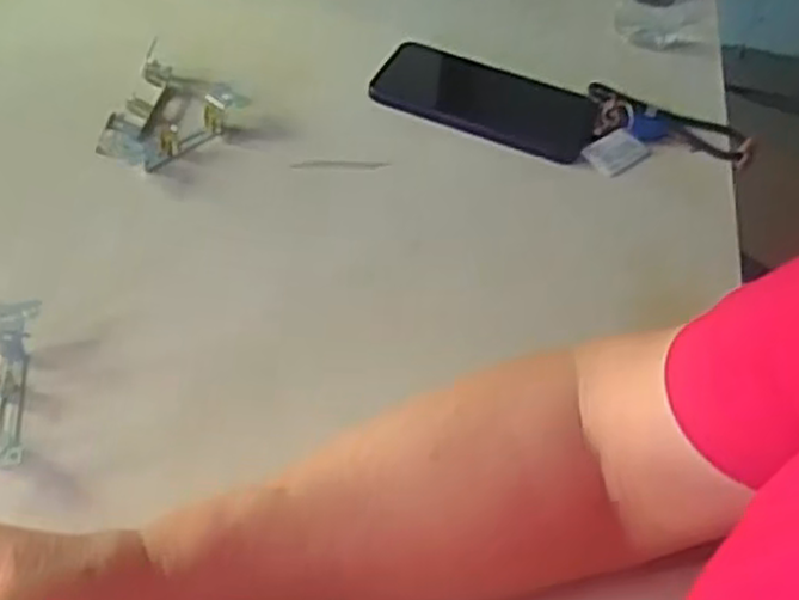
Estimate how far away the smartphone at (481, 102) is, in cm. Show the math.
Opposite edges: (379, 68), (593, 136)
Actual size across the view ≈ 17.2 cm
Size in the image = √((593 − 379)² + (136 − 68)²) = 225 px
Focal length ≈ 920 px
Distance = focal length × actual size ÷ size in the image = 920 × 17.2 ÷ 225 = 70.3 cm
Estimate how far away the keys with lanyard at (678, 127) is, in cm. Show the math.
Opposite edges: (587, 94), (753, 150)
Actual size across the view ≈ 13.0 cm
Size in the image = √((753 − 587)² + (150 − 94)²) = 175 px
Distance = focal length × actual size ÷ size in the image = 920 × 13.0 ÷ 175 = 68.3 cm
